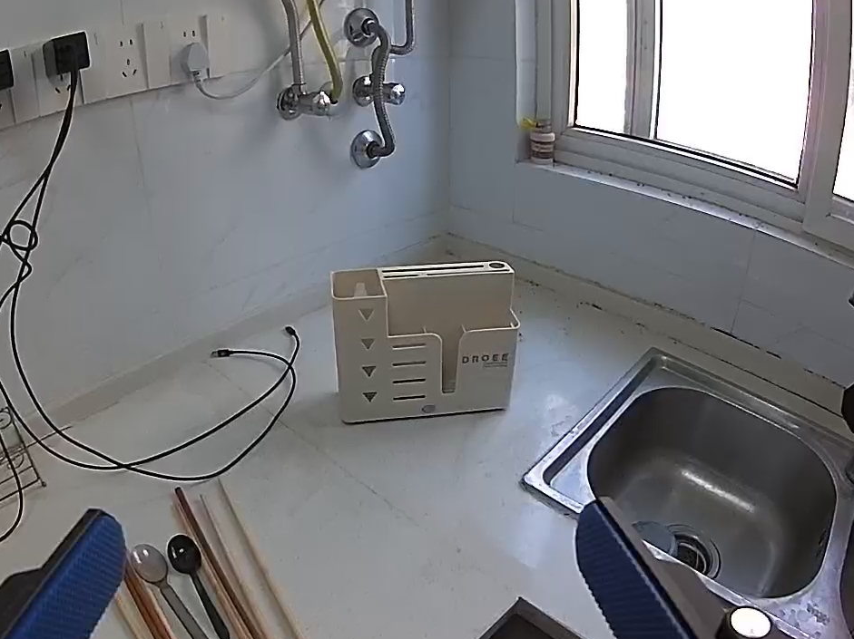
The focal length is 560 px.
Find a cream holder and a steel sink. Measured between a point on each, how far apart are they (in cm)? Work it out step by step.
Cream holder: at (423, 343), depth ≈ 61.6 cm
Steel sink: at (715, 477), depth ≈ 69.0 cm
Offset across the image ≈ 49.9 cm
Depth offset = 69.0 - 61.6 = 7.4 cm
Total distance = √(offset across the image² + depth offset²) = √(49.9² + 7.4²) = 50.4 cm
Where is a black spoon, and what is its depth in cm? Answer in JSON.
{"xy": [190, 565], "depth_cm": 49.0}
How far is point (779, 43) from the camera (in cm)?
57.1
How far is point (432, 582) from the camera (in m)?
0.47
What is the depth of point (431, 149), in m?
0.98
